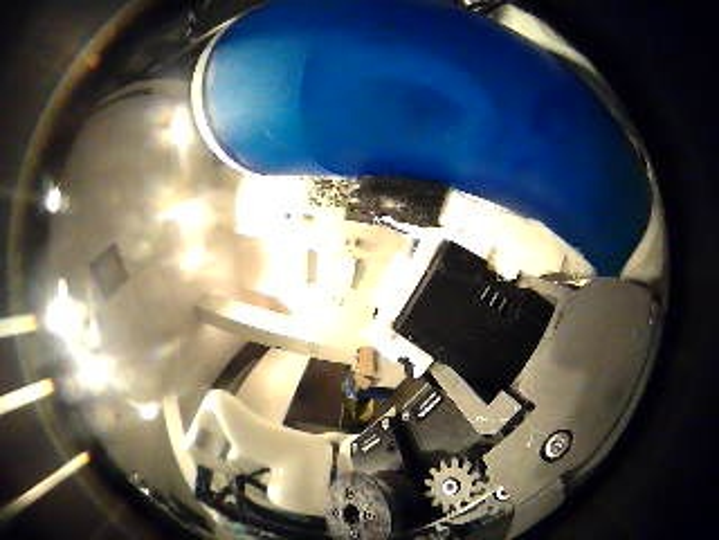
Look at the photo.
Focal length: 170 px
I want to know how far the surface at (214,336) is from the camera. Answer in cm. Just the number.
267.4
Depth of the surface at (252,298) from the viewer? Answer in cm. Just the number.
329.5
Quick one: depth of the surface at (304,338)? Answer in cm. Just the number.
254.7
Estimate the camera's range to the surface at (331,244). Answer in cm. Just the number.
290.5
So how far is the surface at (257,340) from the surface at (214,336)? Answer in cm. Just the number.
119.8
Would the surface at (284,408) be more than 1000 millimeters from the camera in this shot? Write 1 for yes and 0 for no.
1
